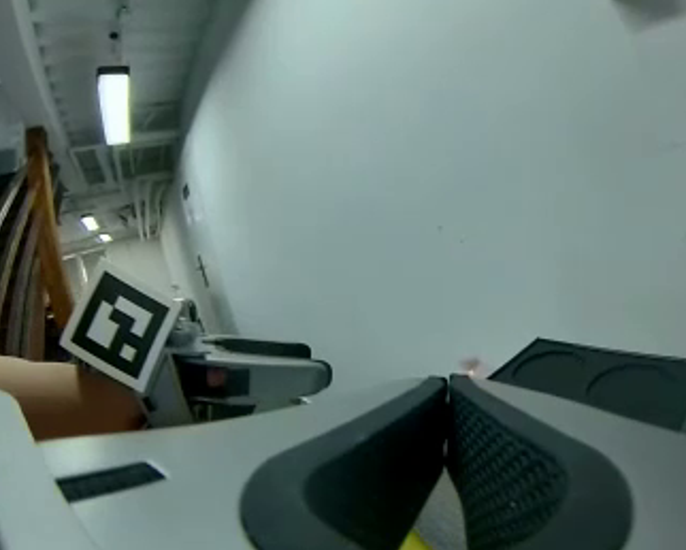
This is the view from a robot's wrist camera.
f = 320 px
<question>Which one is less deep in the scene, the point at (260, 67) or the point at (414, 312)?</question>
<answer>Comparing the point at (260, 67) with the point at (414, 312), the nearer to the camera is the point at (414, 312).</answer>
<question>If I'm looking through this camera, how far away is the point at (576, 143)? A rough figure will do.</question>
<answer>Along the camera's viewing axis, the point at (576, 143) is 16 inches out.</answer>
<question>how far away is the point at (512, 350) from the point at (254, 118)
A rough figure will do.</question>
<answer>The point at (254, 118) and the point at (512, 350) are 57 inches apart.</answer>
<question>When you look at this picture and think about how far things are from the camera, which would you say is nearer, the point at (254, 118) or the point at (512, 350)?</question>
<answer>Of the point at (254, 118) and the point at (512, 350), the lower depth value goes to the point at (512, 350).</answer>
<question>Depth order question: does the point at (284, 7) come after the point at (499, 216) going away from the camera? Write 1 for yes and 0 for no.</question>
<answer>1</answer>
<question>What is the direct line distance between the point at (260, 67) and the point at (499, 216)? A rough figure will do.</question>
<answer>The distance of the point at (260, 67) from the point at (499, 216) is about 50 inches.</answer>
